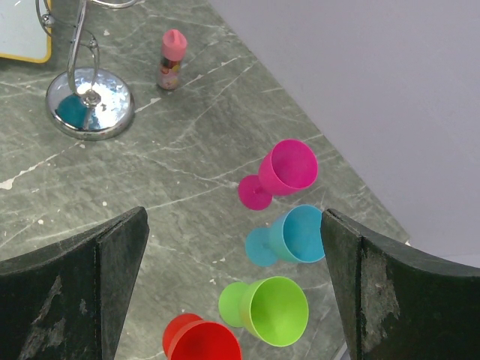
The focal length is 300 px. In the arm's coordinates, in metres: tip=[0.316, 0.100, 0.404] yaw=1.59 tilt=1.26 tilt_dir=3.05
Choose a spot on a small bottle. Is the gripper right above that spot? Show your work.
Small bottle: pixel (174, 41)
Where the gripper would land: (165, 264)
Offset right in the image ≈ -0.032 m (as if seen from straight overhead; perspective puts the point's pixel right of the landing spot)
Offset up in the image ≈ 0.354 m
Image right, in the arm's axes = (cos(yaw), sin(yaw)) = (cos(1.59), sin(1.59)) = (-0.019, 1.000)
Image up, in the arm's axes = (-sin(yaw), cos(yaw)) = (-1.000, -0.019)
Move = offset right × image right + offset up × image up = -0.032 × (-0.019, 1.000) + 0.354 × (-1.000, -0.019) = (-0.353, -0.039) m
Goal = tip + move = (0.316, 0.100) + (-0.353, -0.039) = (-0.037, 0.061) m
Distance to move = √((-0.353)² + (-0.039)²) = 0.355 m
Lined up (within 0.02 m)? 0.355 ≥ 0.02, so no
